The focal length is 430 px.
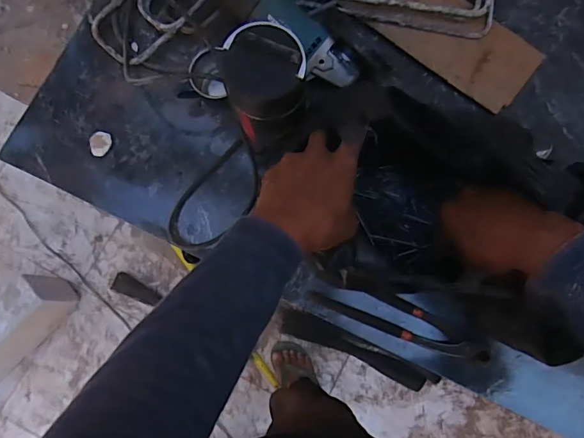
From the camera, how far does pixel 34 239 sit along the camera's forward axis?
1379 mm

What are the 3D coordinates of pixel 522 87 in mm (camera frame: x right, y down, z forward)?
(313, -178, 566)

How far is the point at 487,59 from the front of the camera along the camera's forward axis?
1.885 feet

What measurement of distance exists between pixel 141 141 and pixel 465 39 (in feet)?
1.502

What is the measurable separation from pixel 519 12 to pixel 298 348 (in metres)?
1.025

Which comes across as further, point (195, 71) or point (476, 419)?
point (476, 419)

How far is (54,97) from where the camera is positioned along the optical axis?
59.6 centimetres

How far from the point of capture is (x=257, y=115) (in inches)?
15.33

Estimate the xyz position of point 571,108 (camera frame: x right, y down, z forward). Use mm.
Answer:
(389, -153, 577)

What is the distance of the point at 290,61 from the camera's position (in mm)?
367

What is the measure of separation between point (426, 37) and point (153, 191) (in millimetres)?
422

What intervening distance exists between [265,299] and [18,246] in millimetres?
1354

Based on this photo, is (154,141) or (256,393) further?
(256,393)

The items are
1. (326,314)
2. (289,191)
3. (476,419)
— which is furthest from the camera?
(476,419)

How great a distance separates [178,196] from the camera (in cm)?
57.2

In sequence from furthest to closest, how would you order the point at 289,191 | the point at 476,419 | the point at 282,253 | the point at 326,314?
the point at 476,419 → the point at 326,314 → the point at 289,191 → the point at 282,253

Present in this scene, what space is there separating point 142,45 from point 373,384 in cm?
108.8

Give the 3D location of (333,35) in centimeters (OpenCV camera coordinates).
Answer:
(5.1, -22.3, 52.4)

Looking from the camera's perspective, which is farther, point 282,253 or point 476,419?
point 476,419

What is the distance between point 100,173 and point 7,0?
4.327 ft

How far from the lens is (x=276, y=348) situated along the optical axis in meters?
1.297

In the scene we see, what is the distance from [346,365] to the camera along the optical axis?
1.290 m

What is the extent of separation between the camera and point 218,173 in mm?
578
